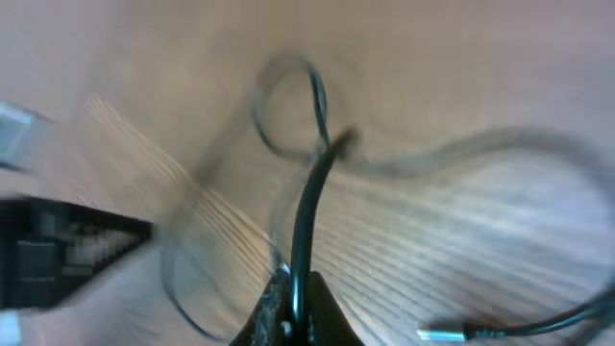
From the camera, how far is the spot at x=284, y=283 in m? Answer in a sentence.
The image puts the spot at x=284, y=283 at a depth of 0.082 meters.
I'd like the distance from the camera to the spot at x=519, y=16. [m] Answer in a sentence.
From the viewpoint of this photo, the spot at x=519, y=16 is 0.220 meters away.
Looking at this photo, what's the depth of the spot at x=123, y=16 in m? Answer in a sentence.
The spot at x=123, y=16 has a depth from the camera of 0.715 meters.
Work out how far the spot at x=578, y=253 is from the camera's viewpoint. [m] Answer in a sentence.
The camera is separated from the spot at x=578, y=253 by 0.168 meters.
